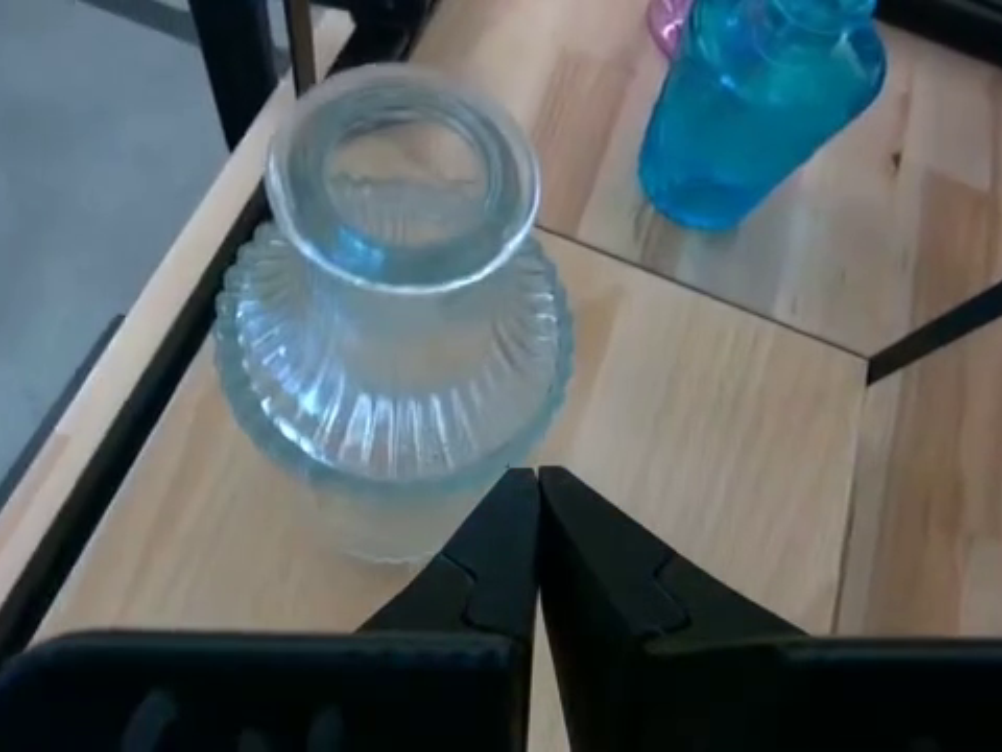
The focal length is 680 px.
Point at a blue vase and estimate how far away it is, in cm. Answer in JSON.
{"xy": [775, 80], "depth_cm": 22.2}
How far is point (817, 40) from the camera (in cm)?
21.4
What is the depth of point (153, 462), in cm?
17.5
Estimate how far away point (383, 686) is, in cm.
3.4
